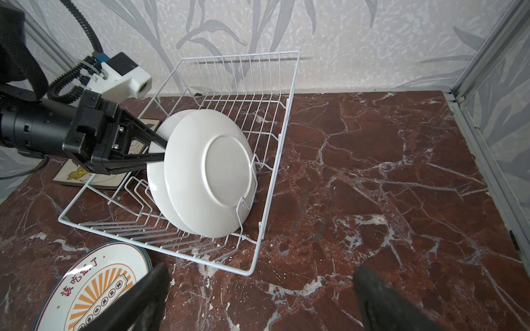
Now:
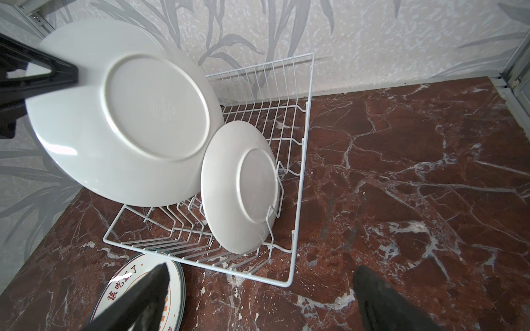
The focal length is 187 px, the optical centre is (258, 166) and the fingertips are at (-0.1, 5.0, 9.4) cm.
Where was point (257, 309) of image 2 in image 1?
[228, 298]
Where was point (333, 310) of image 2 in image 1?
[301, 296]
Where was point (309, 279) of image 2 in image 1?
[280, 267]
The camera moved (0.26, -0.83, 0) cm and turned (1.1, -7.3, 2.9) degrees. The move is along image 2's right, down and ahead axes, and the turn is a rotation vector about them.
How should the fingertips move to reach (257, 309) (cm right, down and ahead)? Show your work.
Same point in image 1: (228, 298)
Lens distortion: small
With the camera's turn undone = (228, 298) rotated by (-1.1, 7.3, -2.9) degrees = (259, 303)
Shift in y = 303 − 309 = -6 px, too small to triangulate
Depth by eye ≈ 30.1 cm
Right of the camera ≈ -0.1 cm
Down from the camera ≈ 21.5 cm
From the fingertips = (right, down, depth) − fingertips = (-0.1, 21.5, 30.1) − (-0.1, 5.0, 9.4) = (0.0, 16.5, 20.7) cm
Is that point where the fingertips would close? no
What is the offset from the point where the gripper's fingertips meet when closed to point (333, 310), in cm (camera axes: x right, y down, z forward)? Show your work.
Same point in image 1: (301, 296)
Lens distortion: small
With the camera's turn undone = (301, 296) rotated by (-1.1, 7.3, -2.9) degrees = (335, 304)
Shift in y = 304 − 310 = -6 px, too small to triangulate
Depth by eye ≈ 27.1 cm
Right of the camera ≈ 11.0 cm
Down from the camera ≈ 19.6 cm
From the fingertips = (right, down, depth) − fingertips = (11.0, 19.6, 27.1) − (-0.1, 5.0, 9.4) = (11.1, 14.6, 17.7) cm
Is that point where the fingertips would close? no
